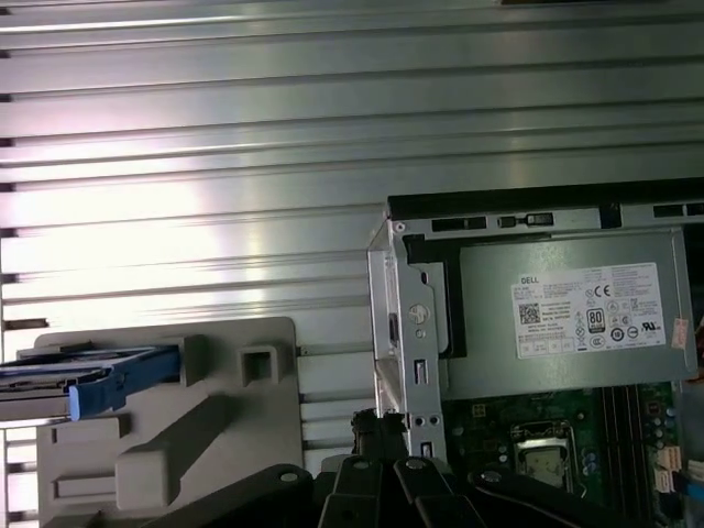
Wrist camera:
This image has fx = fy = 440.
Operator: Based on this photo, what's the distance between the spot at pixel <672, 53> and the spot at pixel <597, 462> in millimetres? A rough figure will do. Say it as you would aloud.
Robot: Three hundred sixty-nine millimetres.
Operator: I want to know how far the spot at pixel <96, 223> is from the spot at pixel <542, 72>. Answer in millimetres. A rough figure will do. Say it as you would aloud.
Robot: Four hundred eighteen millimetres.
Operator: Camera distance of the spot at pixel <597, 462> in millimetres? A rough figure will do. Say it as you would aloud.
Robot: Three hundred fifty-two millimetres.
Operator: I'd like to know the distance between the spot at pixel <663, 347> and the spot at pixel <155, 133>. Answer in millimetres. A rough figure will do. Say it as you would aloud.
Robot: Four hundred one millimetres.
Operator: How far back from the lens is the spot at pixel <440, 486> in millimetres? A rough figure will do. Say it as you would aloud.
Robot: One hundred two millimetres.
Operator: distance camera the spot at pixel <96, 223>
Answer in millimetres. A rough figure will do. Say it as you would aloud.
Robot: Three hundred seventy-four millimetres.
